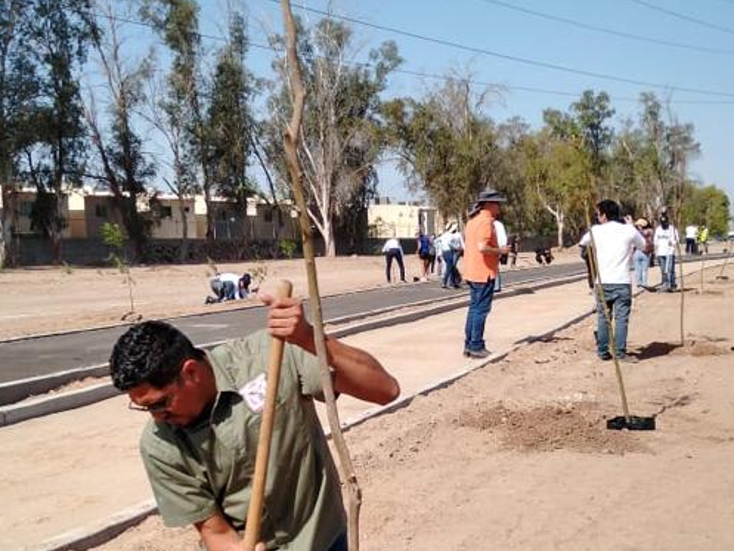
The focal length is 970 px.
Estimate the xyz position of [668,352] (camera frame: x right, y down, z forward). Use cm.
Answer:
(387, 99, 1221)

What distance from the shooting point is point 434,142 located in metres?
58.1

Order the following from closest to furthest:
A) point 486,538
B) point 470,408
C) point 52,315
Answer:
point 486,538, point 470,408, point 52,315

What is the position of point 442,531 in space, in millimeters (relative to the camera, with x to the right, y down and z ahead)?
(428, 1449, 5352)

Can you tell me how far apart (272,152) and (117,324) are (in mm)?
42166

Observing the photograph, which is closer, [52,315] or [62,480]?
[62,480]

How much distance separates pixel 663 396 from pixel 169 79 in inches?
1914

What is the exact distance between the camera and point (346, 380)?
3.10 metres

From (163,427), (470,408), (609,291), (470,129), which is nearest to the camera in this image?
(163,427)

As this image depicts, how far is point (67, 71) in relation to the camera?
4812cm

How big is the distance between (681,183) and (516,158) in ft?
167

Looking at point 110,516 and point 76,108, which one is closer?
point 110,516

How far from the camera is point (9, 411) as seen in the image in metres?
8.89

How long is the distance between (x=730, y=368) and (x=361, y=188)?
1921 inches

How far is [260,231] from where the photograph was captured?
59.5 meters

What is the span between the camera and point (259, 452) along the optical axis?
8.53ft

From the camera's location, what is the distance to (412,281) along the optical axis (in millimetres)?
31074

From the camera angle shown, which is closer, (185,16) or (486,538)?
(486,538)

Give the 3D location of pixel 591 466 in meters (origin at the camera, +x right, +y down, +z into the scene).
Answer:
(1.57, 1.33, 6.60)

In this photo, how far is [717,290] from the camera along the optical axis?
2328 cm

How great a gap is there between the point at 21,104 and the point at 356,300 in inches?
1146

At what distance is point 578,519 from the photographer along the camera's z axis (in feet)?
17.9

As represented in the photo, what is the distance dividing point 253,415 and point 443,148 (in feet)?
183
